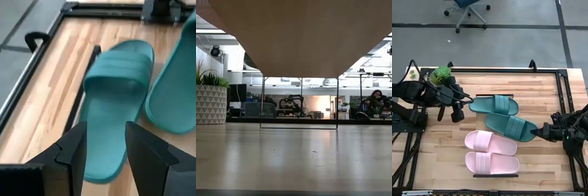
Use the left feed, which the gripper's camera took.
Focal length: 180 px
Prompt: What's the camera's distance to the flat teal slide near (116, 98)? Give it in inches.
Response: 10.8 inches

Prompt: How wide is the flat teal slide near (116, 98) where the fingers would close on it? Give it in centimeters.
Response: 8.5 centimeters

